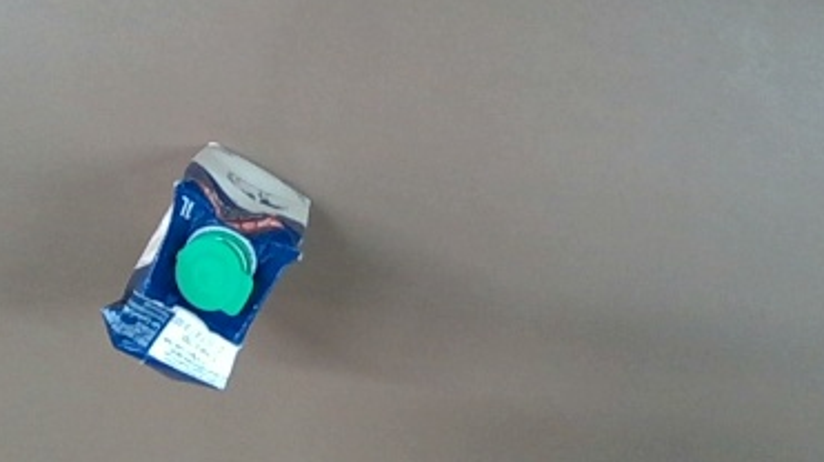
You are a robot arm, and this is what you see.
**Could you estimate how far the green cap is from the camera? Use cm.**
35.4 centimeters

**the green cap how wide
Use cm.**
3.2 centimeters

